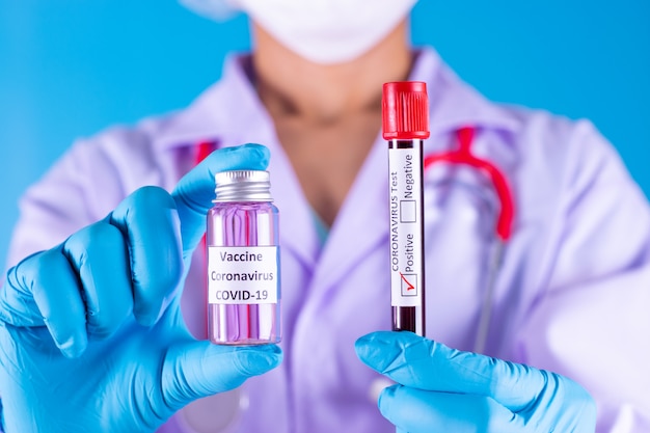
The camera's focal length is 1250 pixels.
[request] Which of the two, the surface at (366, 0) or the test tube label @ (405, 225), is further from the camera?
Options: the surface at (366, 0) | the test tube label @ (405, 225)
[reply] the surface at (366, 0)
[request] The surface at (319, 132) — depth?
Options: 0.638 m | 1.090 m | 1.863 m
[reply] 0.638 m
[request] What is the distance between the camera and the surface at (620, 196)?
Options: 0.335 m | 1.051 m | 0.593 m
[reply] 0.593 m
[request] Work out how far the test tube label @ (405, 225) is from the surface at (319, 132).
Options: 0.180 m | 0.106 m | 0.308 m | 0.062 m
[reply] 0.180 m
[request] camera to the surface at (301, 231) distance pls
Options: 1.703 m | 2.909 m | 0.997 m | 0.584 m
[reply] 0.584 m
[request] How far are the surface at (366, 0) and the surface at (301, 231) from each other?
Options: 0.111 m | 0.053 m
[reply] 0.111 m
